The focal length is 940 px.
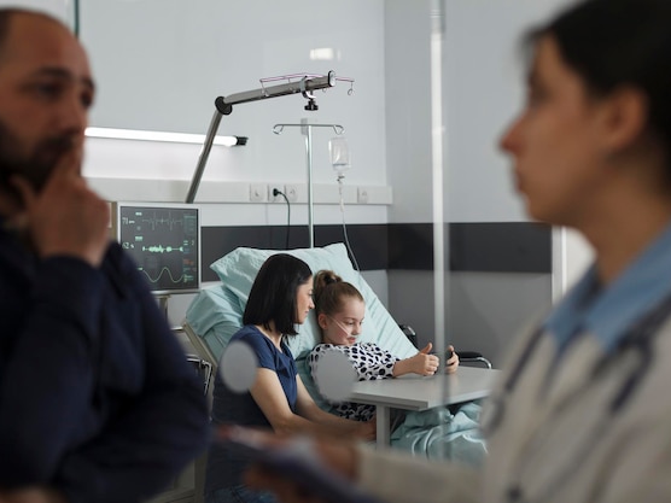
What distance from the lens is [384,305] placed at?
7.89 ft

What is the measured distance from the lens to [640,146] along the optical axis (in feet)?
3.14

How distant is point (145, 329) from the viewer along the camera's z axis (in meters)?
1.33

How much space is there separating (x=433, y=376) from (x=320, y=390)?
29cm

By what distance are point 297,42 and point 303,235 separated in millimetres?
522

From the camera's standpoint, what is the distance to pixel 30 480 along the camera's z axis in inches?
44.1

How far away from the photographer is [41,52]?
49.0 inches

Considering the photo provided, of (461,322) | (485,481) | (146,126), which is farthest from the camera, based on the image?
(146,126)

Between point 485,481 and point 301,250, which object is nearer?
point 485,481

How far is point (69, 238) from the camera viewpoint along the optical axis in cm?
120

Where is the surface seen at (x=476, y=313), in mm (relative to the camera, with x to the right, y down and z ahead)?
(321, 141, 2151)

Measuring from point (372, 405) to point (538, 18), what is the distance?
50.3 inches

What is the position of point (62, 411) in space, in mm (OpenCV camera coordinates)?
(-326, 191, 1124)

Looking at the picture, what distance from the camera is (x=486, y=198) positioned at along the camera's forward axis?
2.04 meters

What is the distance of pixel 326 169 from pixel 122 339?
1319 millimetres

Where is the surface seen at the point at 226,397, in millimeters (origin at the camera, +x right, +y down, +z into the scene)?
(-283, 379, 2444)

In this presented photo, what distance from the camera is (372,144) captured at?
2443 millimetres

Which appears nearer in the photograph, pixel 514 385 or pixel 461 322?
pixel 514 385

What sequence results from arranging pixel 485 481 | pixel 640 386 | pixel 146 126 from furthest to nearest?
pixel 146 126 > pixel 485 481 > pixel 640 386

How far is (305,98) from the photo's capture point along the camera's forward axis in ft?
8.31

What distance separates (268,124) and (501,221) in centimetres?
80

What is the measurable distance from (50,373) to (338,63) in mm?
1549
